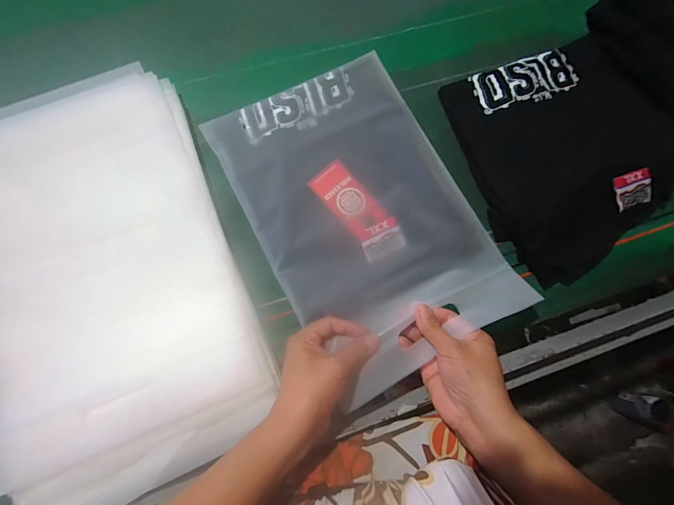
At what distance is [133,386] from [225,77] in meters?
0.383

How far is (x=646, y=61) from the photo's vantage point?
1.217 feet

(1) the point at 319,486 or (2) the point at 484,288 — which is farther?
(2) the point at 484,288

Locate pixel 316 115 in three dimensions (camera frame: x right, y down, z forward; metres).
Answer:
(-0.025, -0.169, 0.372)

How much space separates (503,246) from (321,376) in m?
0.273

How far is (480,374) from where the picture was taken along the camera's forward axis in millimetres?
263

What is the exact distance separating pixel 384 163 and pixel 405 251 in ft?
0.362

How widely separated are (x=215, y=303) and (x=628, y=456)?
1570 mm

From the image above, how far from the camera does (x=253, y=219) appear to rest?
0.350 meters

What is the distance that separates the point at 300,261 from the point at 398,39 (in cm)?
34.5

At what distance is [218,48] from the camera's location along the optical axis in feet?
1.322

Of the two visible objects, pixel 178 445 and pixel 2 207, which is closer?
pixel 178 445

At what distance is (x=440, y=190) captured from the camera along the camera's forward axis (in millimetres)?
359

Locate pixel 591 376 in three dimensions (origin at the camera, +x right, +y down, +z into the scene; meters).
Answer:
(1.042, 0.507, 1.233)

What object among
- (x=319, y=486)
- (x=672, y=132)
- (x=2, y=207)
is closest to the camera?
(x=319, y=486)

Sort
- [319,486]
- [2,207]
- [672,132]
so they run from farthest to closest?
1. [672,132]
2. [2,207]
3. [319,486]

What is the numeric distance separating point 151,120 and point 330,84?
220mm

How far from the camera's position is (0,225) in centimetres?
32.7

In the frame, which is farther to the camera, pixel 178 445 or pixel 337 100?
pixel 337 100

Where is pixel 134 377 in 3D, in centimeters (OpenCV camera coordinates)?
(-20.1, 12.5, 30.0)

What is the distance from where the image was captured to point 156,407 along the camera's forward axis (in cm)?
29.4

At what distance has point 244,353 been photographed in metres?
0.310

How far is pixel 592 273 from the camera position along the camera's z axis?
37.7cm
